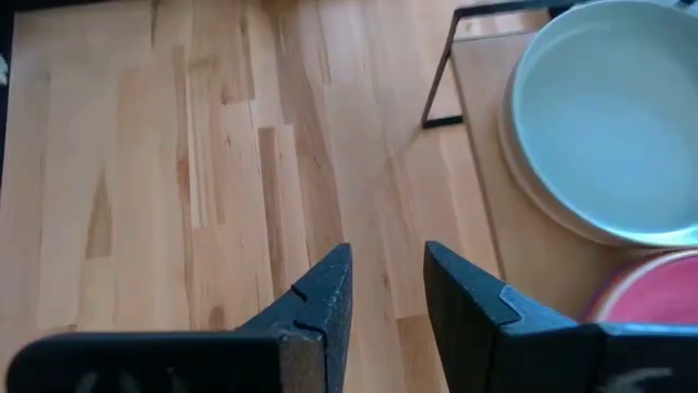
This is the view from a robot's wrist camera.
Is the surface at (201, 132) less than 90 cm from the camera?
yes
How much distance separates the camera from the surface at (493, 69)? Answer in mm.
295 mm
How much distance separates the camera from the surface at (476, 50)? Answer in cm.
29.9 cm
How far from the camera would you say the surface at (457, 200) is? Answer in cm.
42.2 cm
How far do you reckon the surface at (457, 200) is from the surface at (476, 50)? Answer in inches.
7.0 in
